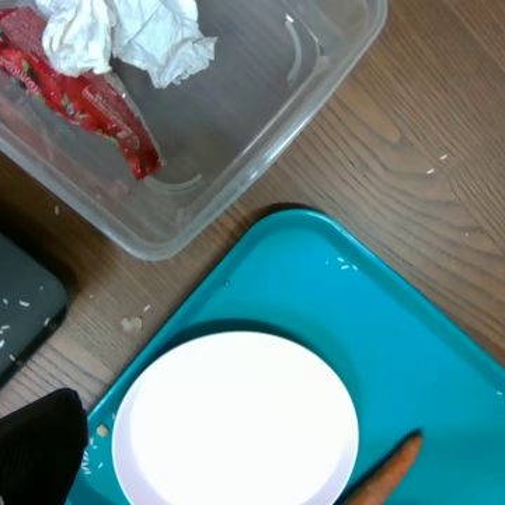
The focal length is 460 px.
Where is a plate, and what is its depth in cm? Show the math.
Position in the image: (236, 428)
Endpoints: (117, 418), (357, 418)
Size in the image = 357 - 117 = 240 px
Physical size ≈ 18.3 cm
Depth = focal length · physical size / size in the image = 460 · 18.3 / 240 = 35.1 cm
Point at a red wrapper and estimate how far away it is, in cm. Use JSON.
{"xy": [86, 98], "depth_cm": 27.6}
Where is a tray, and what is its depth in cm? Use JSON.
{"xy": [300, 286], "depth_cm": 35.2}
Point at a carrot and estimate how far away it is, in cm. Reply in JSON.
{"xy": [389, 476], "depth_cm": 37.8}
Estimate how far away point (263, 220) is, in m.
0.330
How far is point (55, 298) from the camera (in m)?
0.329
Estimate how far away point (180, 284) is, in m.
0.343
